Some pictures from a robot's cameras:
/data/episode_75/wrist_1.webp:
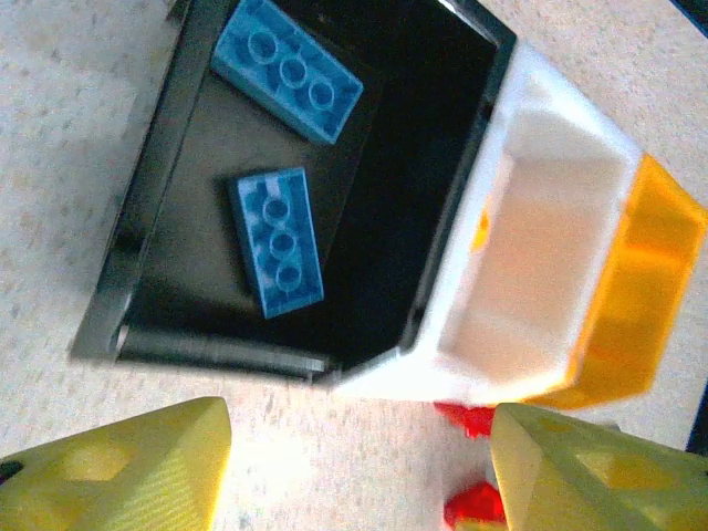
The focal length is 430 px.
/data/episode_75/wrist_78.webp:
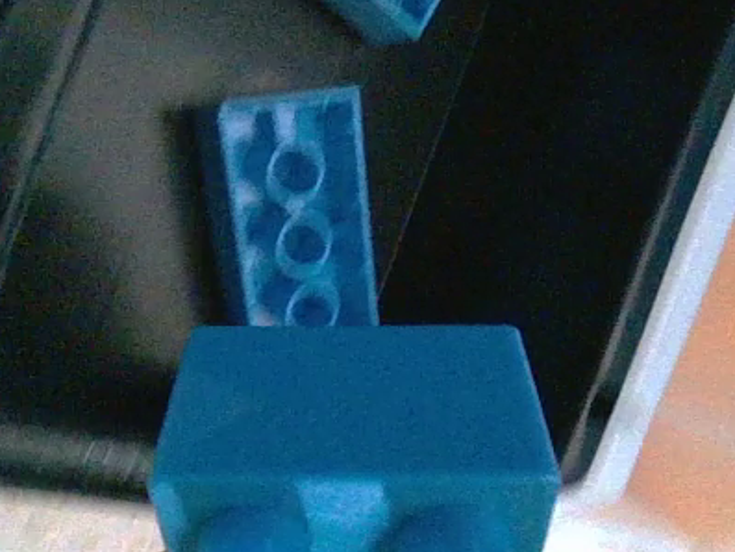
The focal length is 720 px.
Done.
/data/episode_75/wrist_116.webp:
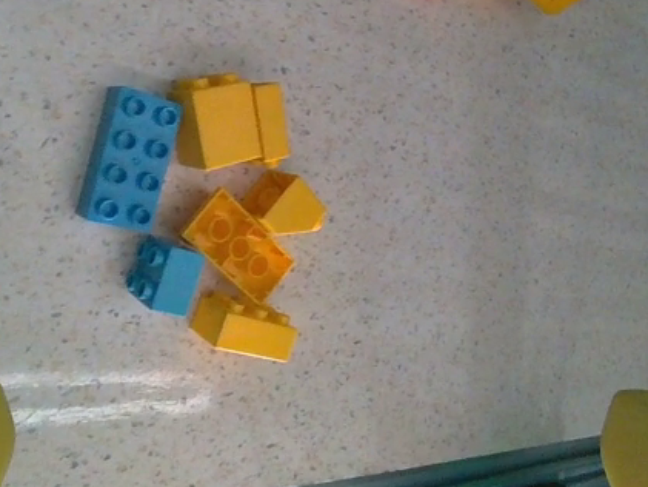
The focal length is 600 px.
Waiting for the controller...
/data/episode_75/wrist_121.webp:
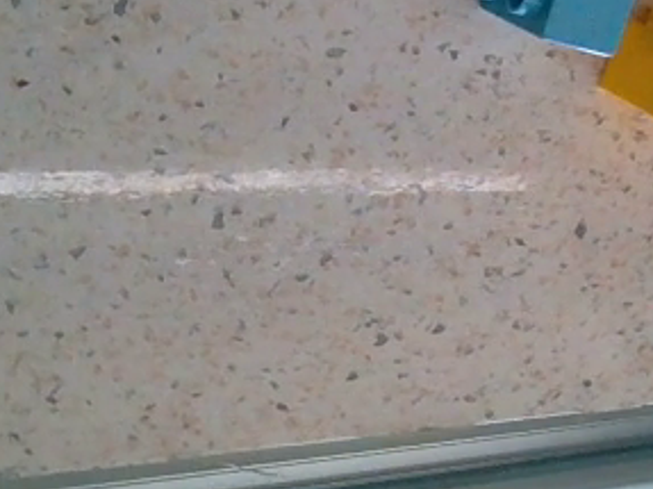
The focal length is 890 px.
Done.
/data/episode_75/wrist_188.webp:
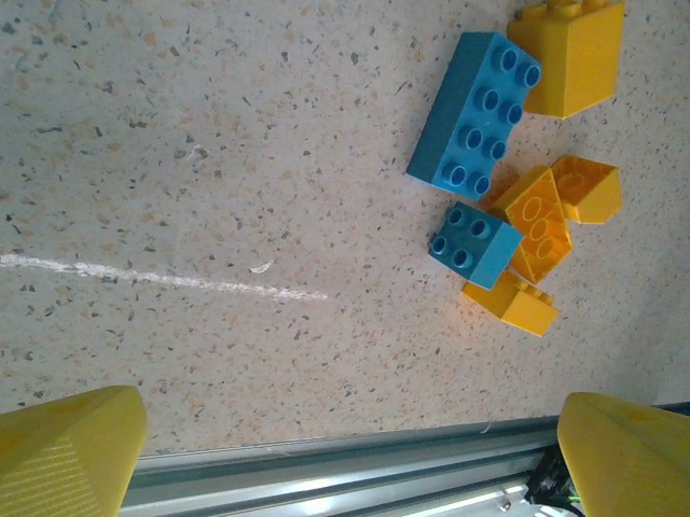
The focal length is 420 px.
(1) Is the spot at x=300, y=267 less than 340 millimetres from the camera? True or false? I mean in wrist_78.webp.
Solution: true
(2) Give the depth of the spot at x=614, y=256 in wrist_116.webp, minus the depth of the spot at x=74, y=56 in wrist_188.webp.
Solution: 473 millimetres
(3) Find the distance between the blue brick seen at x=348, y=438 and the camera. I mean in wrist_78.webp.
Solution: around 62 millimetres
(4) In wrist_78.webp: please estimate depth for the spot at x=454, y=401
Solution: around 66 millimetres
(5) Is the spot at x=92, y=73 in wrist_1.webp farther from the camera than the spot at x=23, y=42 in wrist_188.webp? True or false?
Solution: true
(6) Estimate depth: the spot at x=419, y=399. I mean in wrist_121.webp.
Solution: around 252 millimetres
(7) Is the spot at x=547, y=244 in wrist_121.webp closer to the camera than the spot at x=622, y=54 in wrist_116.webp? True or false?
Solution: true
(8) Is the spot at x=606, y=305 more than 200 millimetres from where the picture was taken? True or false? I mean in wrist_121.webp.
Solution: true
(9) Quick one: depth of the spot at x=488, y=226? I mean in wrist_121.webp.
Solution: around 232 millimetres
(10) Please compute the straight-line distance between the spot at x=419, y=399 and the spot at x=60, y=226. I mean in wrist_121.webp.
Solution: around 110 millimetres
